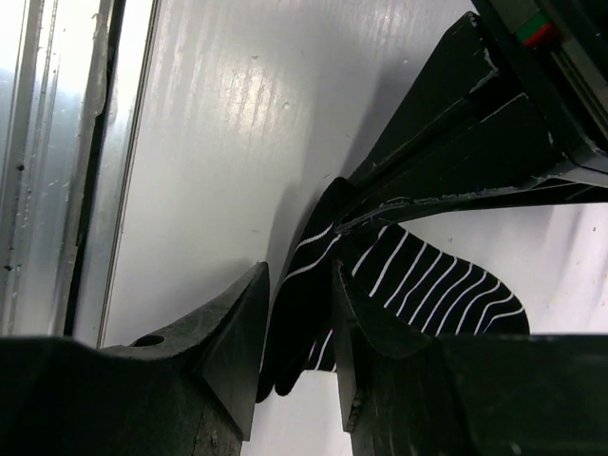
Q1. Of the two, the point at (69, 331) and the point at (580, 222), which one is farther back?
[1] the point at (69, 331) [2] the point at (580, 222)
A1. [2] the point at (580, 222)

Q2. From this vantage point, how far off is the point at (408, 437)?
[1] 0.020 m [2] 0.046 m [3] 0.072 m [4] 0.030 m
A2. [2] 0.046 m

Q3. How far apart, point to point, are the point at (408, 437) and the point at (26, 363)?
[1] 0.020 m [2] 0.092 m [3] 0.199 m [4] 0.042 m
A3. [4] 0.042 m

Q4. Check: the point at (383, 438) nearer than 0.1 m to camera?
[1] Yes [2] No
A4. [1] Yes

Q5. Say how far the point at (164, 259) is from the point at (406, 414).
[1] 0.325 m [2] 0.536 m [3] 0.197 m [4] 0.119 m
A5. [4] 0.119 m

